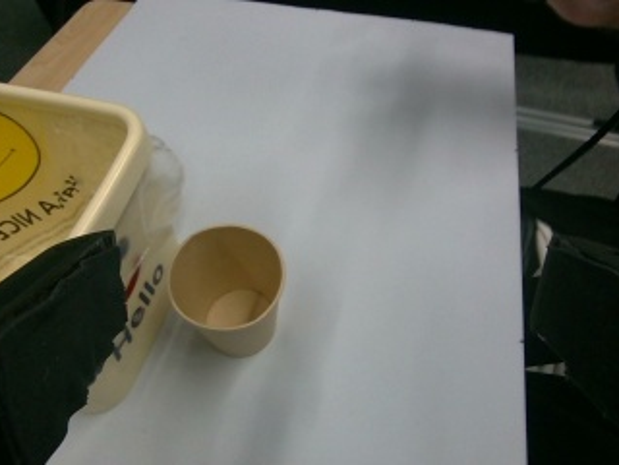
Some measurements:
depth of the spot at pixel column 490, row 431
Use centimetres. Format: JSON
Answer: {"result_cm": 28.5}
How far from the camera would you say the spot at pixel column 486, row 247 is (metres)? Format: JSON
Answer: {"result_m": 0.364}
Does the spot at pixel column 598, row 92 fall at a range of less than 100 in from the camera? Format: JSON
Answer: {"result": true}
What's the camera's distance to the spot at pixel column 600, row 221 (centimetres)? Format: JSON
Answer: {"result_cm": 40.5}
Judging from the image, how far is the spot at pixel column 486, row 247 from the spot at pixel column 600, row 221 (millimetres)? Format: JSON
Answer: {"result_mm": 131}
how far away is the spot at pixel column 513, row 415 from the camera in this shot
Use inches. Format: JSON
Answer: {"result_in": 11.5}
